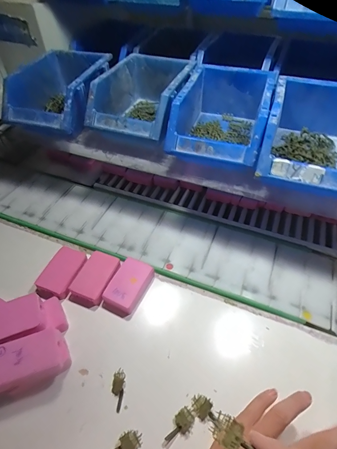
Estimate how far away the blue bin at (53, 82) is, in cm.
48.1
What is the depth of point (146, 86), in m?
0.421
